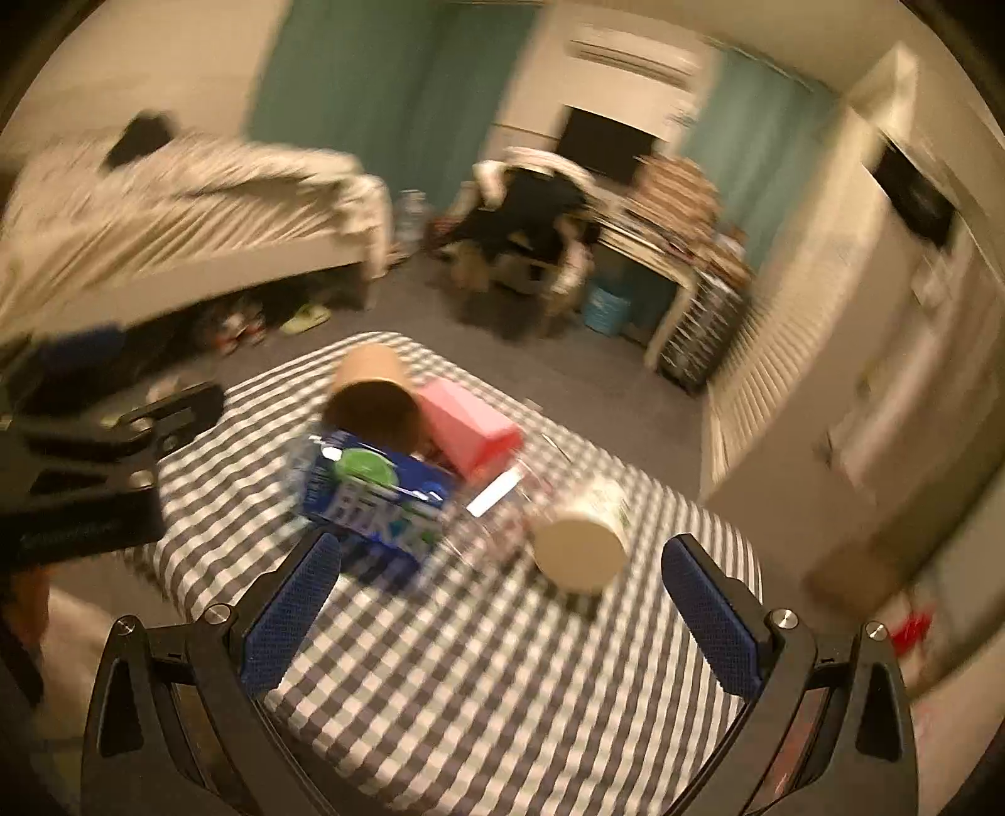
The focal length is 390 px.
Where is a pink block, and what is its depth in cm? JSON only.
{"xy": [476, 437], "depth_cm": 31.2}
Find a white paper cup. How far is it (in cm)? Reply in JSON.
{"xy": [581, 539], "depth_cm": 26.7}
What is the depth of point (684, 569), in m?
0.091
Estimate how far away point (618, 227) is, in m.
2.065
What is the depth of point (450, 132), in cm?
265.4
